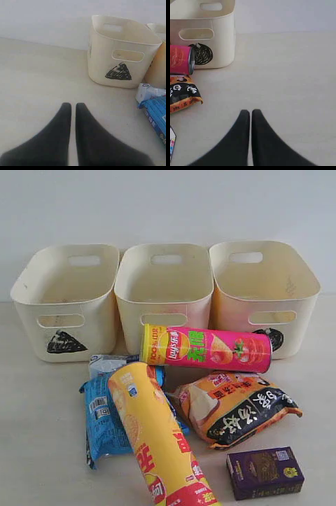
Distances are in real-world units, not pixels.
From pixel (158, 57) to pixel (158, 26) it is 6 inches.
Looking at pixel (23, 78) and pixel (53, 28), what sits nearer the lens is pixel (23, 78).
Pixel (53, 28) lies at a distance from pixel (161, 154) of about 18 inches.
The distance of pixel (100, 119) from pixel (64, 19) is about 14 inches.
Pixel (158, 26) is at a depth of 19 inches.
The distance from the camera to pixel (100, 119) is 13 inches.
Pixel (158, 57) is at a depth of 15 inches.
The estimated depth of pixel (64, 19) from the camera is 21 inches.
